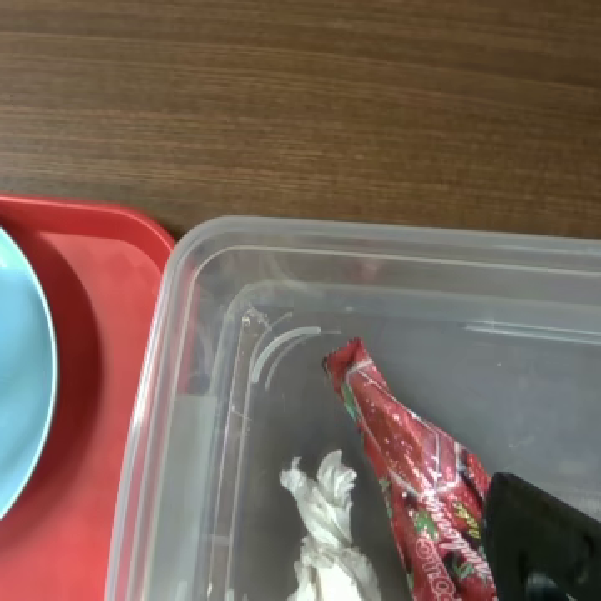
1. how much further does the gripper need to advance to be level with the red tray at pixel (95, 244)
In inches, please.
7.1 inches
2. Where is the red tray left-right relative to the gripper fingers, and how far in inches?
Left: 2.5 inches
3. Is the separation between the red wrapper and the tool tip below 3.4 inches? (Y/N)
N
